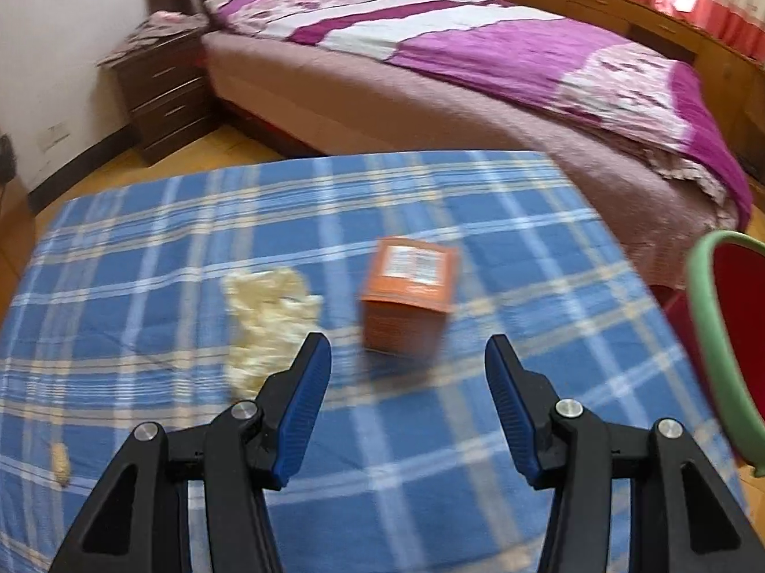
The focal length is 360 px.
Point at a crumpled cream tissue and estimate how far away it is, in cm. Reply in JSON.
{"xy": [266, 319], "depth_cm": 16.5}
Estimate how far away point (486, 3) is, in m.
1.648
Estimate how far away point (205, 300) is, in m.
0.209
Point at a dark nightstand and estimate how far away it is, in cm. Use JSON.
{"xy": [165, 93], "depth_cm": 114.0}
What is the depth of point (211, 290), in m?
0.215
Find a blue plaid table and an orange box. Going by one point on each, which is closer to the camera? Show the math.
Blue plaid table: at (392, 491), depth ≈ 14.5 cm
Orange box: at (408, 294), depth ≈ 16.6 cm
Depths: 14.5 < 16.6
Closer: blue plaid table
